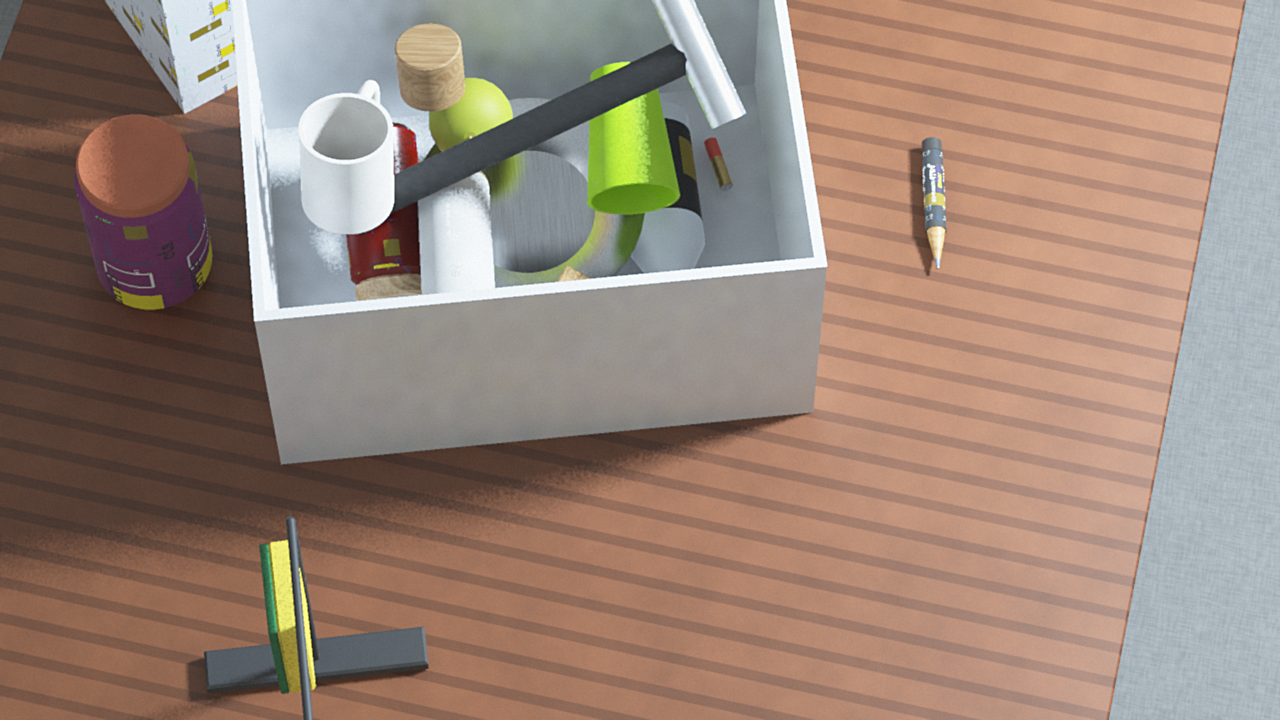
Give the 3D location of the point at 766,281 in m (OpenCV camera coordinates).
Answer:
(0.089, -0.055, 2.589)

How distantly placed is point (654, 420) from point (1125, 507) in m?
0.355

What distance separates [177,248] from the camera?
2.746m

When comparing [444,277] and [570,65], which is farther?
[570,65]

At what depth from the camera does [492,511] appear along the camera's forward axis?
273.2cm

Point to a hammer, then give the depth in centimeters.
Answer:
[588, 105], 265.0 centimeters

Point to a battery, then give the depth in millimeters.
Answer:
(718,164), 2860 millimeters

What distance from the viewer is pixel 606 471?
108.21 inches

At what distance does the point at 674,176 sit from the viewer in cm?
274.7

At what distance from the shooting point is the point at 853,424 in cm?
276.8

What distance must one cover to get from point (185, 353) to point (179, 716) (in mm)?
297

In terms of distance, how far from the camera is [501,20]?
9.151 ft

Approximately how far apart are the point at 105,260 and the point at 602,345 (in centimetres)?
39.6

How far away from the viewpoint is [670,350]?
2662 mm

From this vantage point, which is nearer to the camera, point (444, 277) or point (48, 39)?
point (444, 277)

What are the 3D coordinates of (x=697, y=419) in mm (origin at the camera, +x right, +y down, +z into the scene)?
(43, 45, 2762)

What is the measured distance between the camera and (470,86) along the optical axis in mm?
2768

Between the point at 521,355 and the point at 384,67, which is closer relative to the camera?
the point at 521,355

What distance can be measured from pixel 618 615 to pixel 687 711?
9.1 centimetres
